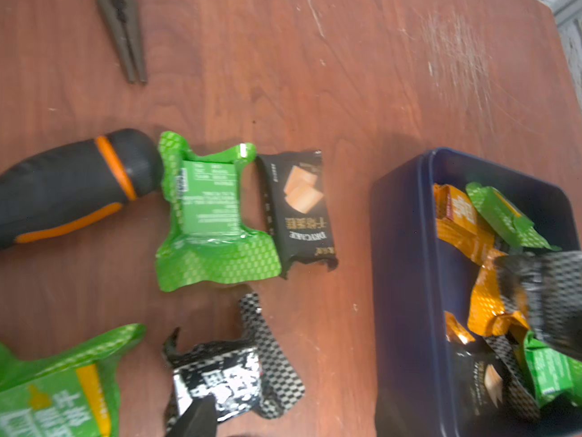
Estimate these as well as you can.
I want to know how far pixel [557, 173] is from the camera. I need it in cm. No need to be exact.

41

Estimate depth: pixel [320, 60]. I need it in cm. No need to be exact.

27

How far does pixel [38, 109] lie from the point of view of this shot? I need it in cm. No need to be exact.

17

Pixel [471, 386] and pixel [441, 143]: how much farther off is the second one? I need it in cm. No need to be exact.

10

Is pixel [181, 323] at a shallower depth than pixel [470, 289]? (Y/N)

Y

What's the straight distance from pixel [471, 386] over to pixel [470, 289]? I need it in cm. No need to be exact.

8

